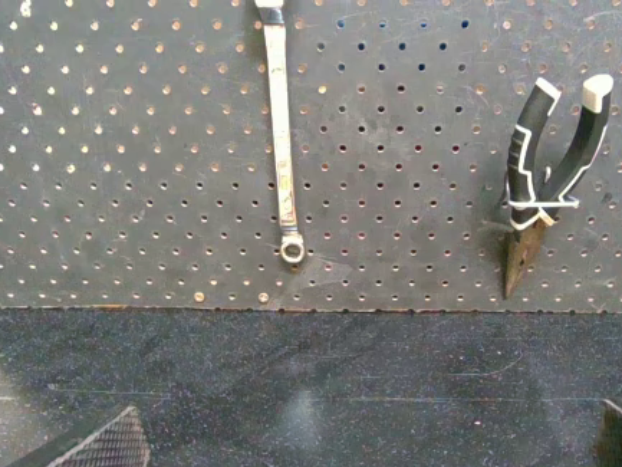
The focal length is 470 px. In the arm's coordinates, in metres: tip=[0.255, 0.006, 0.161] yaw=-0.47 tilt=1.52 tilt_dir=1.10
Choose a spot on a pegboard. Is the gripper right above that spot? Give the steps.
Pegboard: pixel (82, 173)
Where the gripper would land: below the image
Gap right in the image ≈ -0.216 m
Gap up in the image ≈ 0.244 m
Image right, in the arm's axes = (cos(yaw), sin(yaw)) = (cos(-0.47), sin(-0.47)) = (0.892, -0.453)
Image up, in the arm's axes = (-sin(yaw), cos(yaw)) = (0.453, 0.892)
Move = gap right × image right + gap up × image up = -0.216 × (0.892, -0.453) + 0.244 × (0.453, 0.892) = (-0.082, 0.315) m
Goal = tip + move = (0.255, 0.006) + (-0.082, 0.315) = (0.173, 0.321) m
Length of the move = √((-0.082)² + 0.315²) = 0.325 m
Lined up (within 0.02 m)? 0.325 ≥ 0.02, so no
